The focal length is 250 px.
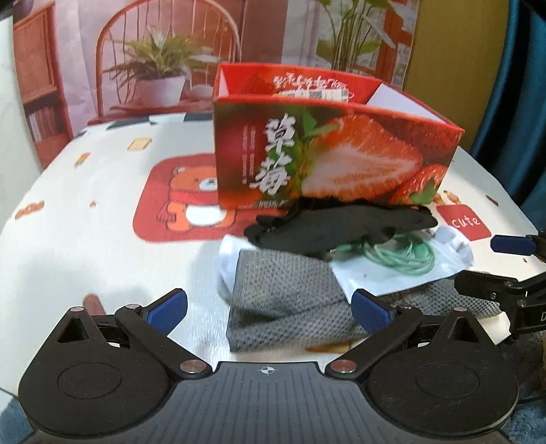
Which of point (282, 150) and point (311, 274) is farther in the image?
point (282, 150)

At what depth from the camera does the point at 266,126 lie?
20.7 cm

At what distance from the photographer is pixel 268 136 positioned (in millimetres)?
215

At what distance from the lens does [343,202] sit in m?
0.272

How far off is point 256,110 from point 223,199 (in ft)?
0.331

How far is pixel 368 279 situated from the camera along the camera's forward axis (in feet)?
0.593

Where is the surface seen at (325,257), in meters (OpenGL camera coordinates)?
(0.047, -0.025, -0.202)

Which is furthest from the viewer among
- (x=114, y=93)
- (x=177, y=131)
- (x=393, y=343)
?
(x=114, y=93)

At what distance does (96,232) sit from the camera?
23.5 centimetres

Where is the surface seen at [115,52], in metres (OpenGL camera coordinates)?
(-0.395, 0.453, -0.447)

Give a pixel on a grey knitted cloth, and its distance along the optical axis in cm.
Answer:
(289,307), 16.3 cm

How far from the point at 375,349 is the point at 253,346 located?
103 mm

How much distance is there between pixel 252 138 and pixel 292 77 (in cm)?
23.0

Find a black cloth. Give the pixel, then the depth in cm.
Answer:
(341, 227), 22.0 cm

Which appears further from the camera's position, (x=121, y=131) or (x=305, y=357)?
(x=121, y=131)

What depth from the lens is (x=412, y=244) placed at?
0.218 metres

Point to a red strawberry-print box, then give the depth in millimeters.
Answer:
(327, 153), 233 millimeters

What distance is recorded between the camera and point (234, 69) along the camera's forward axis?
0.341 metres

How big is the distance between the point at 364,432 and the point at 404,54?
82.4cm

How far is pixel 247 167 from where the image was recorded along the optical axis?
23.5cm

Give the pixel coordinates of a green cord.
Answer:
[399, 259]
